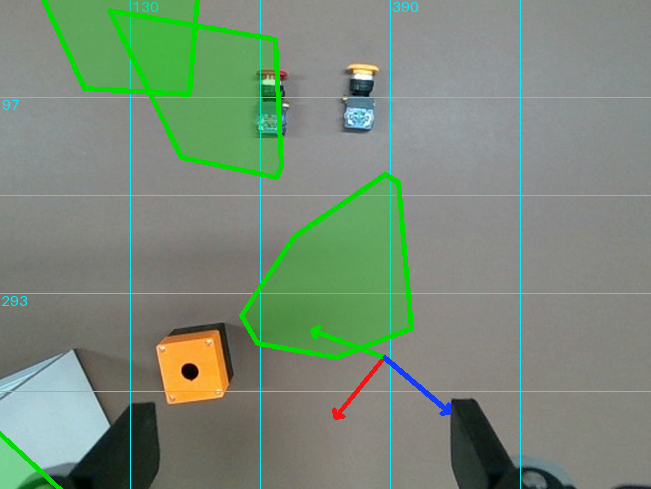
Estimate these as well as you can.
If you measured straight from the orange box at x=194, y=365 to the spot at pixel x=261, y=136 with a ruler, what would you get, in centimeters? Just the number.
30.1
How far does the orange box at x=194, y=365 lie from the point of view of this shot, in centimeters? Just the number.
63.4
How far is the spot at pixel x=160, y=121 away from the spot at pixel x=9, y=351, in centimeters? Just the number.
37.9
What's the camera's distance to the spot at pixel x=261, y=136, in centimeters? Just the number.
63.4
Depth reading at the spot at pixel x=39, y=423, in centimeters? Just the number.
56.8
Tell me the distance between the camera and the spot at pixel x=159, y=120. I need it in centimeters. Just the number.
63.5
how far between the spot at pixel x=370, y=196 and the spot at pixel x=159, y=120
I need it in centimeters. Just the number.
28.7
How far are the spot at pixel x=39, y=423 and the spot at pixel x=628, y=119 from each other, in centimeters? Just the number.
79.1
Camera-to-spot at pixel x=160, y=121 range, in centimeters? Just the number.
63.5
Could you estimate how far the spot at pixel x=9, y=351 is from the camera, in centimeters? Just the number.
69.1
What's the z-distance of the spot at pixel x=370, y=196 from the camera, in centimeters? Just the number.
64.1
